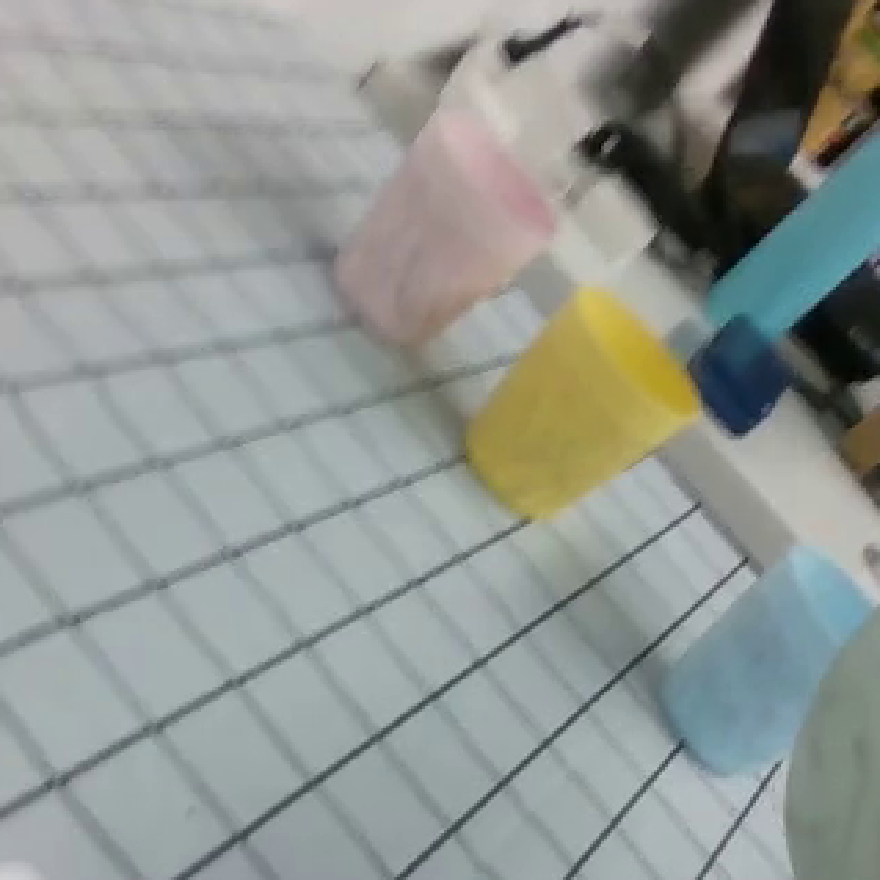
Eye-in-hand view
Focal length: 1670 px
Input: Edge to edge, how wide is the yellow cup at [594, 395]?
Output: ~3.1 in
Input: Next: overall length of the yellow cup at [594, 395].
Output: ~4.5 in
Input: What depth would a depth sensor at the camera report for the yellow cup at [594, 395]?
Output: ~32.0 in
